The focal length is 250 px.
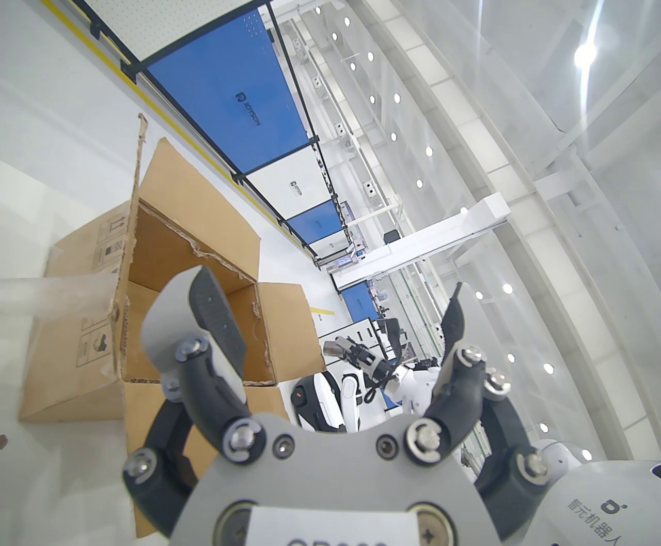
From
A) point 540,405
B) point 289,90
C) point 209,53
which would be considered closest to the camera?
point 209,53

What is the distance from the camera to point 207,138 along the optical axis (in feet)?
7.88

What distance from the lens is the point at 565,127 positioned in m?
6.26

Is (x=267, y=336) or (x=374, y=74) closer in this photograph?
(x=267, y=336)

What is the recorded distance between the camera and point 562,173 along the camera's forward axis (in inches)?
278.70

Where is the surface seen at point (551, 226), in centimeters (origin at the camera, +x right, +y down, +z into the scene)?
(638.5, -138.9, 702.6)

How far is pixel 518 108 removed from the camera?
272.50 inches

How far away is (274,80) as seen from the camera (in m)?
2.14

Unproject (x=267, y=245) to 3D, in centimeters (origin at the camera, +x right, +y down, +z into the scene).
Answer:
(-92.9, -37.8, 334.3)

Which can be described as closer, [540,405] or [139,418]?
[139,418]

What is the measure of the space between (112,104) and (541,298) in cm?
993.3

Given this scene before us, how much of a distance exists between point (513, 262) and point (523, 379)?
4.29 metres

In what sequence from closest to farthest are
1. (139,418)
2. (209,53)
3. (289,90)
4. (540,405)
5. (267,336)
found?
(139,418) → (267,336) → (209,53) → (289,90) → (540,405)

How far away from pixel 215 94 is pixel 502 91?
344.75 inches

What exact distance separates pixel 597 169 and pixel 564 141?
116.9cm

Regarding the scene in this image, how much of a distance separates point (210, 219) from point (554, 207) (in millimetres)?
9962

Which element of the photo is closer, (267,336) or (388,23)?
(267,336)

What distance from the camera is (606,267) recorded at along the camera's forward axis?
6556 millimetres

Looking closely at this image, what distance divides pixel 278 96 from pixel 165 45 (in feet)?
3.15

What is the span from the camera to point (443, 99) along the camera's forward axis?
7.72m

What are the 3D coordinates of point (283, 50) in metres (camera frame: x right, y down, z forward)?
(-0.448, -1.873, 1.982)

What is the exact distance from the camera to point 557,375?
7.61 m

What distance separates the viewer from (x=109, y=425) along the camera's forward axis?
0.30 meters
